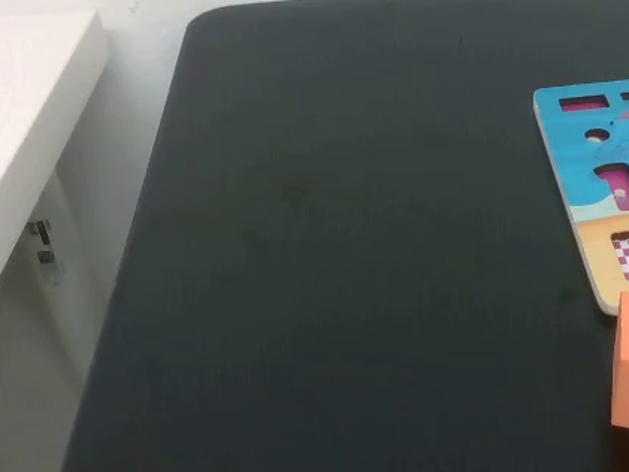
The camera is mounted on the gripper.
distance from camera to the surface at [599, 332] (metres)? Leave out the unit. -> 0.374
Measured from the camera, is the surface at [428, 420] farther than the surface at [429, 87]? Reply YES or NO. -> NO
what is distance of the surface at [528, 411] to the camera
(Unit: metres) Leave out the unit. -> 0.345
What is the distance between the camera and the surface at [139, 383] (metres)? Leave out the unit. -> 0.378
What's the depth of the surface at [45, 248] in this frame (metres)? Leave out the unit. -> 0.682
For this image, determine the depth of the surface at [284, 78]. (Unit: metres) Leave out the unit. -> 0.583
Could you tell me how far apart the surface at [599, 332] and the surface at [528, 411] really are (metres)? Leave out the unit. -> 0.055
